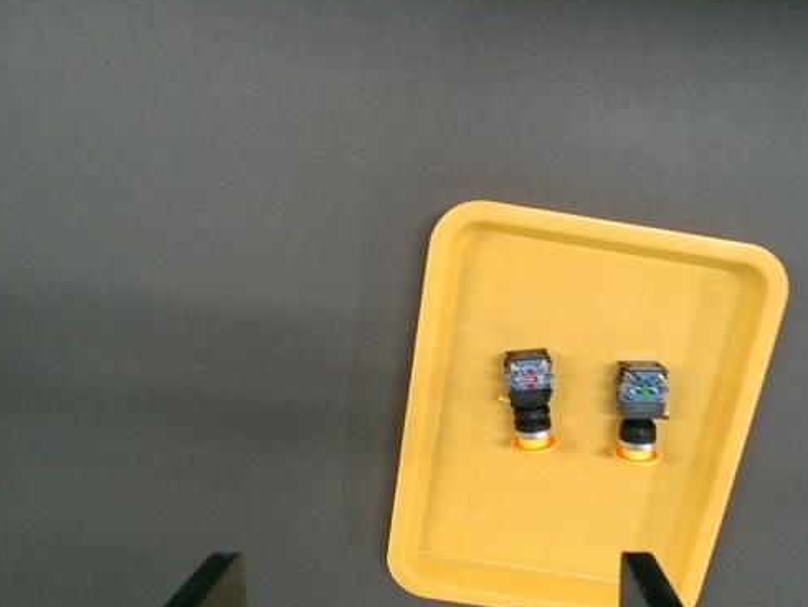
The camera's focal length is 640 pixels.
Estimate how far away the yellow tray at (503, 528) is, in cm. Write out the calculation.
Physical size ~ 26.1 cm
Opposite edges: (411, 391), (742, 445)
Size in the image = sqrt((742 - 411)**2 + (445 - 391)**2) = 335 px
Depth = focal length * physical size / size in the image = 640 * 26.1 / 335 = 49.9 cm
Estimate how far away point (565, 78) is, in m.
0.455
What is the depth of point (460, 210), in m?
0.453
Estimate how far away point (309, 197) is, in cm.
48.2
